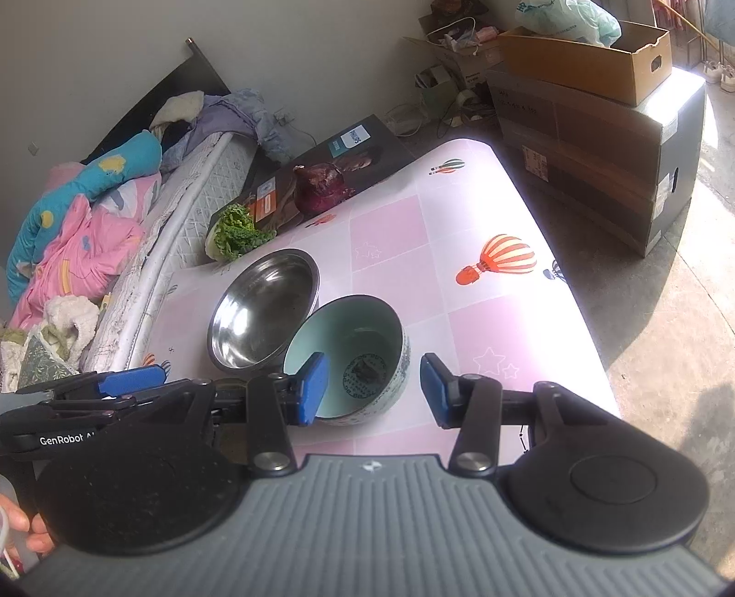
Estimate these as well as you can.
What's the camera's distance to pixel <114, 290>, in cm?
Approximately 74.2 centimetres

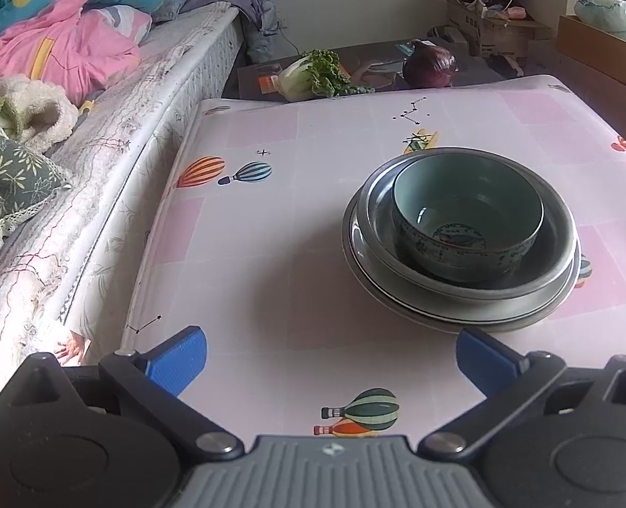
What's the camera's distance to pixel <181, 266>, in cm?
Approximately 36.0 centimetres

